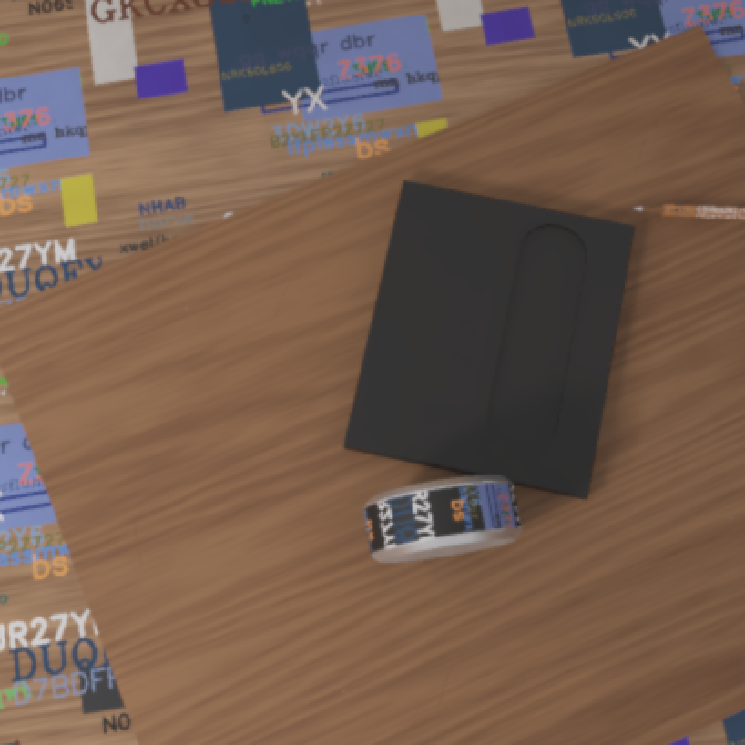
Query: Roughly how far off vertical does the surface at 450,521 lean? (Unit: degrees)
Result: ~88°.
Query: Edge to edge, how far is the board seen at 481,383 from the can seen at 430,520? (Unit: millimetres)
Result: ~10 mm.
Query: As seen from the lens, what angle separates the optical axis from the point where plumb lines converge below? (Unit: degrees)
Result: ~13°.
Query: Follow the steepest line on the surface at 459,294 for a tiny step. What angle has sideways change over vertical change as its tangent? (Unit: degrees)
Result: ~90°.
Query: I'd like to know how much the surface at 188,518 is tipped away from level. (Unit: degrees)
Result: ~0°.
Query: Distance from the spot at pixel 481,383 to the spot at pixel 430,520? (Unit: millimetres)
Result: ~121 mm.
